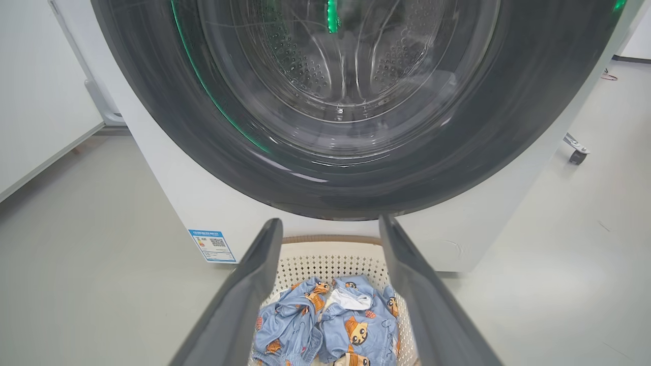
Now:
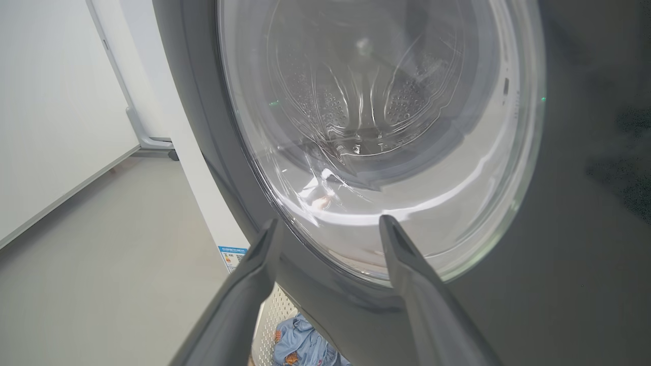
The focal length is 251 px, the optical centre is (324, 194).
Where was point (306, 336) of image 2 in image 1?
[289, 322]
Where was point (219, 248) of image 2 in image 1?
[190, 232]
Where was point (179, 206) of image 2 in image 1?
[150, 187]
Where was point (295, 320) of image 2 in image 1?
[277, 305]
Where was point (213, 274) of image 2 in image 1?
[189, 259]
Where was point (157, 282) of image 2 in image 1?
[127, 270]
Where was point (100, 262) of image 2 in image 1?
[64, 251]
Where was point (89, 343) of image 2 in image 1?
[55, 338]
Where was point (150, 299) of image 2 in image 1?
[120, 288]
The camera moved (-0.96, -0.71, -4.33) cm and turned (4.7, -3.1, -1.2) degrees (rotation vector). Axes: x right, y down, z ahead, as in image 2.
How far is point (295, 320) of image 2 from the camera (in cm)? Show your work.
In image 1: (277, 305)
Lens distortion: small
Without the rotation = (277, 305) rotated by (-4.7, 3.1, 1.2) degrees = (287, 329)
Parallax in y = 329 - 320 = 9 px, too small to triangulate
Depth by eye: about 47.8 cm
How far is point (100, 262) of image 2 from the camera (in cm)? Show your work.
In image 1: (64, 251)
Lens distortion: too large to triangulate
Depth by eye: about 64.7 cm
